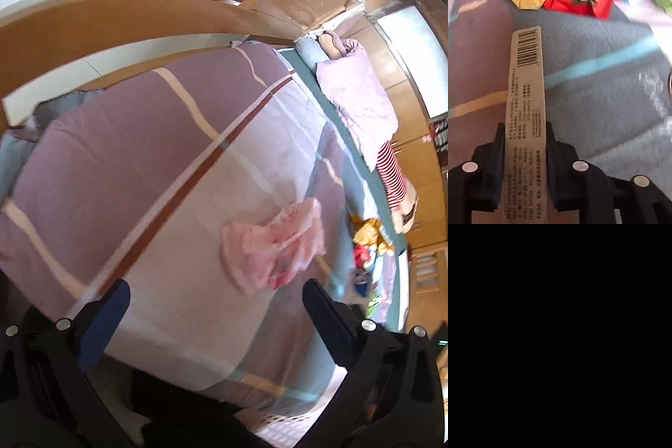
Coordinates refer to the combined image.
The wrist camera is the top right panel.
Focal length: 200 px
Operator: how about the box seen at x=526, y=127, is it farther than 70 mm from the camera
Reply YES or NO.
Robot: YES
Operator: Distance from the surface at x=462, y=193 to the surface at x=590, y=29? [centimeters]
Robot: 22.7 cm
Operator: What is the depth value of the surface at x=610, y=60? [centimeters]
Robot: 21.1 cm
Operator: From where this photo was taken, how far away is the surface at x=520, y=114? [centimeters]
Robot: 12.1 cm
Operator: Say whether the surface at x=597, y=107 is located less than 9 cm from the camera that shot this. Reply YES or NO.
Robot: NO
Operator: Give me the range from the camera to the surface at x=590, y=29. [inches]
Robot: 9.2 in
